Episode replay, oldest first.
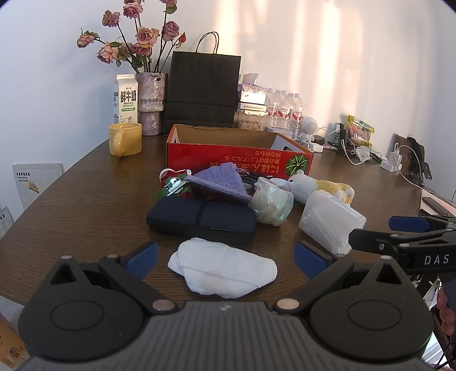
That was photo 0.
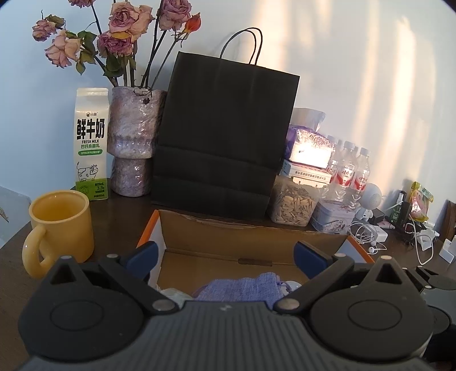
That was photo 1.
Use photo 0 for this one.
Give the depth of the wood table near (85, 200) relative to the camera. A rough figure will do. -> approximately 313 millimeters
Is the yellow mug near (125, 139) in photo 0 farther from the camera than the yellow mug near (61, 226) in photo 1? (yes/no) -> yes
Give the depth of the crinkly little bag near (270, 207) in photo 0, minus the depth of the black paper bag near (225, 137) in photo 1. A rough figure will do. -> -134 millimeters
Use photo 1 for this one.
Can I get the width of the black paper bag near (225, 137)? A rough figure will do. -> approximately 259 millimeters
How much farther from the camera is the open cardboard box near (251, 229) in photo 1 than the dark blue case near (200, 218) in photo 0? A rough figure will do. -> 48 millimeters
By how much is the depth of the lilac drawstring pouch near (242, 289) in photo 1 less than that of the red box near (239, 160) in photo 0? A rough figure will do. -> 207 millimeters
